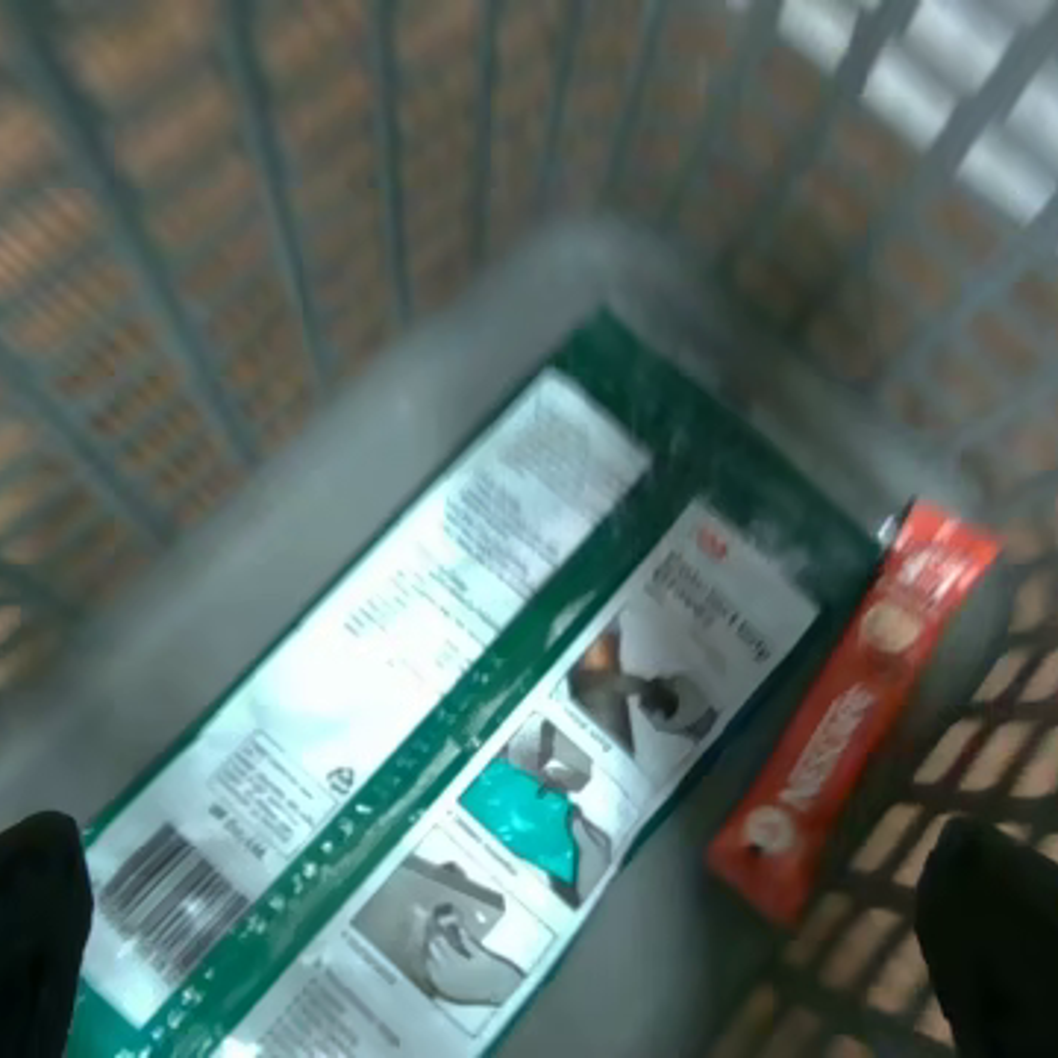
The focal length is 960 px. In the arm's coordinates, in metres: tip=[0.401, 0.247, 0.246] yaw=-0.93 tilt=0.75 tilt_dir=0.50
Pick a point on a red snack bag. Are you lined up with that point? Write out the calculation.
Red snack bag: pixel (762, 853)
Where the gripper would land, going straight down: (401, 830)
Offset right in the image ~ 0.116 m
Offset up in the image ~ -0.007 m
Image right, in the arm's axes = (cos(yaw), sin(yaw)) = (cos(-0.93), sin(-0.93)) = (0.598, -0.802)
Image up, in the arm's axes = (-sin(yaw), cos(yaw)) = (0.802, 0.598)
Move = offset right * image right + offset up * image up = 0.116 * (0.598, -0.802) + (-0.007) * (0.802, 0.598) = (0.064, -0.097) m
Goal = tip + move = (0.401, 0.247) + (0.064, -0.097) = (0.465, 0.150) m
Length of the move = sqrt(0.064**2 + (-0.097)**2) = 0.116 m
Lined up (within 0.02 m)? 0.116 >= 0.02, so no
